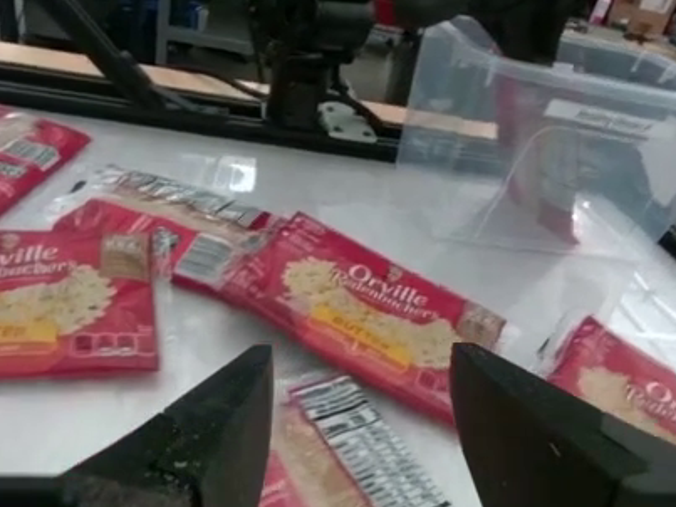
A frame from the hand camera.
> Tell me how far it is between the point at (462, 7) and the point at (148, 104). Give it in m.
Approximately 0.276 meters
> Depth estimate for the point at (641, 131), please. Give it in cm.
Approximately 39.9 centimeters
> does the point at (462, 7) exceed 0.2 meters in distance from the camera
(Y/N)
Y
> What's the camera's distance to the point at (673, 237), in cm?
Approximately 52.0 centimeters
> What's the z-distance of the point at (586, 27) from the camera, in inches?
Approximately 115.7 inches
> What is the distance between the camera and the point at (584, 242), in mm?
Approximately 466 millimeters
